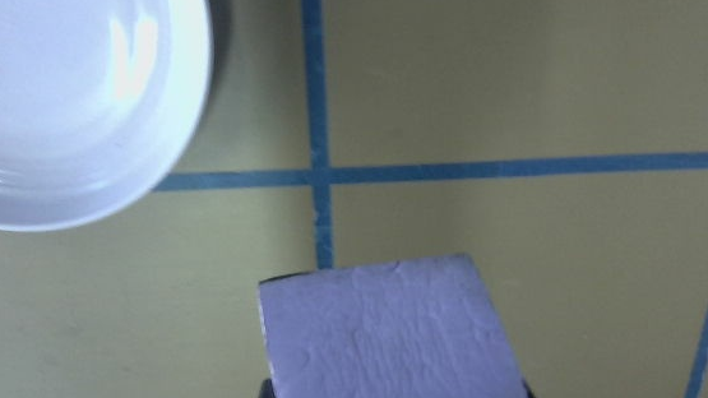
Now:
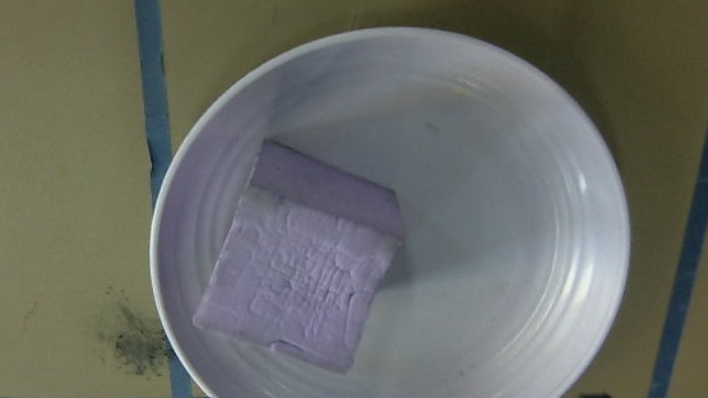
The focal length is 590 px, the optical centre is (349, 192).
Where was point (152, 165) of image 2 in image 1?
out of view
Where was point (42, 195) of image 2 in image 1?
out of view
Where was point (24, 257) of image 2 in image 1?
out of view
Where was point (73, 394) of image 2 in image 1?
out of view
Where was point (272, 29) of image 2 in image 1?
out of view
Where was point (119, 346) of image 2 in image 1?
out of view
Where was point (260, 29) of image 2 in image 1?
out of view
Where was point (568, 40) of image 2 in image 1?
out of view
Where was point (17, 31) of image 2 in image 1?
out of view
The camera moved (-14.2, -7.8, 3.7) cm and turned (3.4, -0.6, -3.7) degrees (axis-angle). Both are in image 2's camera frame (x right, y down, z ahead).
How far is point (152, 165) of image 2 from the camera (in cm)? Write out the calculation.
Match in image 1: out of view, so can't triangulate
Depth by eye ≈ 25.7 cm
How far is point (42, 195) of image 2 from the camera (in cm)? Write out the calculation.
Match in image 1: out of view, so can't triangulate
Depth by eye ≈ 26.1 cm
